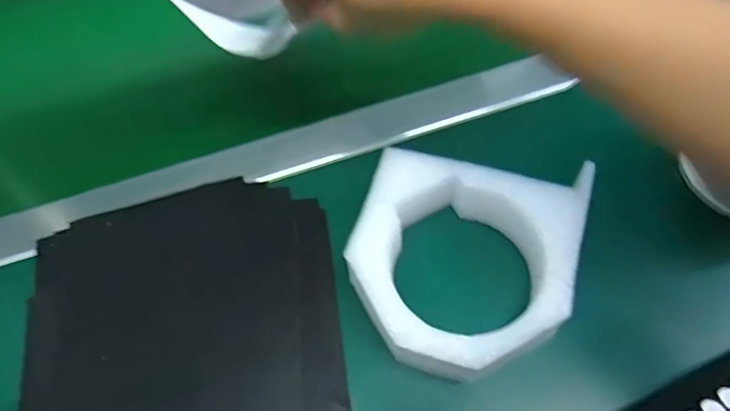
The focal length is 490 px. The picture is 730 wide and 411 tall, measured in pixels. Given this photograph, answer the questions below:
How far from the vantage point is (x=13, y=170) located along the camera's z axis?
870mm

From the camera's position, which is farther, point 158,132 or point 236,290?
point 158,132

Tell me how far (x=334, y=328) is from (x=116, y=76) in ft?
2.96

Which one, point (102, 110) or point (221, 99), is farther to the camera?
point (221, 99)

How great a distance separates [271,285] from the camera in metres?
0.30

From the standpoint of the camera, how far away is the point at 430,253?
1.022ft

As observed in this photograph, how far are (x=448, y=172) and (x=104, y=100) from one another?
2.973ft

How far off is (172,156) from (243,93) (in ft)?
0.69

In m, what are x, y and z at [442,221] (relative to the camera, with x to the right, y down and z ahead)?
(0.050, 0.011, 0.319)

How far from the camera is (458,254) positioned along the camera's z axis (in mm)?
307

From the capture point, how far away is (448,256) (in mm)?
308

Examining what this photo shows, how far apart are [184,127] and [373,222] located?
0.92 m

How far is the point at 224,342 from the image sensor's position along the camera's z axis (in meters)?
0.28

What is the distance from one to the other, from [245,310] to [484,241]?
0.15 m

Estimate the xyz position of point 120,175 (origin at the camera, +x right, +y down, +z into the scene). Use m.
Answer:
(-0.514, -0.062, 1.030)

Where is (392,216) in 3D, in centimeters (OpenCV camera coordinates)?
(1.6, 0.7, 28.6)

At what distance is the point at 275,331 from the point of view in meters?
0.28

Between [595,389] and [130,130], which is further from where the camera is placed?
[130,130]

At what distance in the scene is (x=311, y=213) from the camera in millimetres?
328

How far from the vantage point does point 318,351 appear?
0.28 metres

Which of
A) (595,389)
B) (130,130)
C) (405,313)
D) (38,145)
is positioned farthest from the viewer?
(130,130)

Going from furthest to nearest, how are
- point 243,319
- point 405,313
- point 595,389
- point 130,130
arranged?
point 130,130 → point 595,389 → point 243,319 → point 405,313

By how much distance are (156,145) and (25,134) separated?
9.54 inches
